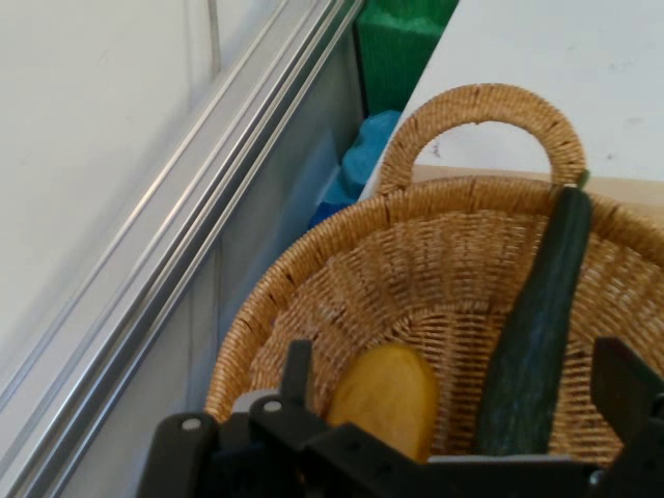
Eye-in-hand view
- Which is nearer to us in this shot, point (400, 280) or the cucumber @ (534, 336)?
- The cucumber @ (534, 336).
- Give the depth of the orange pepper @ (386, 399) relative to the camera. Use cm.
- About 30.1cm.
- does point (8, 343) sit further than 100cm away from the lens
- No.
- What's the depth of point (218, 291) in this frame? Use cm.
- About 68.7cm.
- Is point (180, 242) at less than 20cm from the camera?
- No.
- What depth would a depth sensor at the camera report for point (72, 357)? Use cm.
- About 44.6cm.
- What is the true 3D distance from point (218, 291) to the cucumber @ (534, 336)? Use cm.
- About 45.1cm.
